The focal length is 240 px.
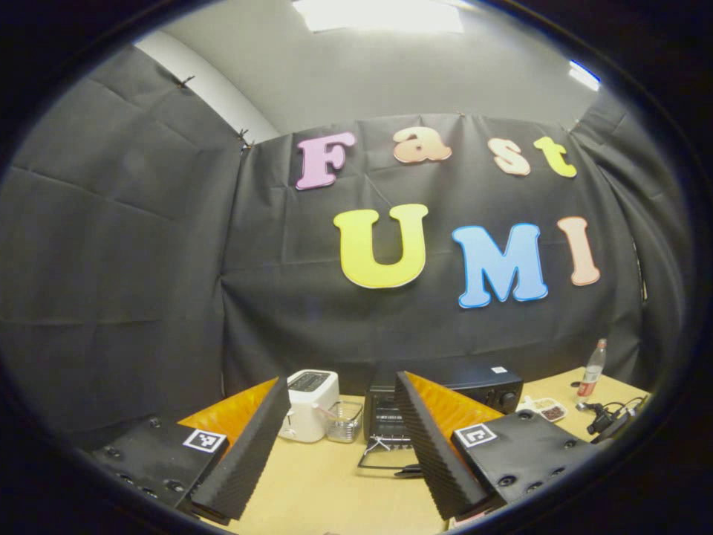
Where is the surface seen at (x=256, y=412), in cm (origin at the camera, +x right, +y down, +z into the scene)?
(-4.8, 8.3, 9.1)

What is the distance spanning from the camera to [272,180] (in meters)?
1.040

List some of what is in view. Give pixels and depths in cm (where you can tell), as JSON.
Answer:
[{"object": "white toaster", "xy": [309, 405], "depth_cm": 44.6}, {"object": "small clear container", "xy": [344, 421]}, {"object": "bottle", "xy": [592, 360]}]

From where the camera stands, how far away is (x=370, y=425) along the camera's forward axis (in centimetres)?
44.7

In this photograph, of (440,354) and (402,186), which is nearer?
(440,354)

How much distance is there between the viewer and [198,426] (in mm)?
64

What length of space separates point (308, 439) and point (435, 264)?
2.399 ft

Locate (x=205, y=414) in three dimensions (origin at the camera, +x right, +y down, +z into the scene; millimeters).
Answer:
(-72, 82, 76)

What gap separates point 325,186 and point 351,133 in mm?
407

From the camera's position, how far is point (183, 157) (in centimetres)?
71.4

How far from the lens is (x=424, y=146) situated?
0.932 m

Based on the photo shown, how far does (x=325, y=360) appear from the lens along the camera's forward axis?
2.595 ft

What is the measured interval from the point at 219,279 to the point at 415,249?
80.1cm

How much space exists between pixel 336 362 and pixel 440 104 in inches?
103.91

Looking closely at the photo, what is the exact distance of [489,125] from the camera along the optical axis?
894mm

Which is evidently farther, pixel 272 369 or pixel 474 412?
pixel 272 369

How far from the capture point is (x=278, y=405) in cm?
11.2

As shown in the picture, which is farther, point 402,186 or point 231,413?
point 402,186
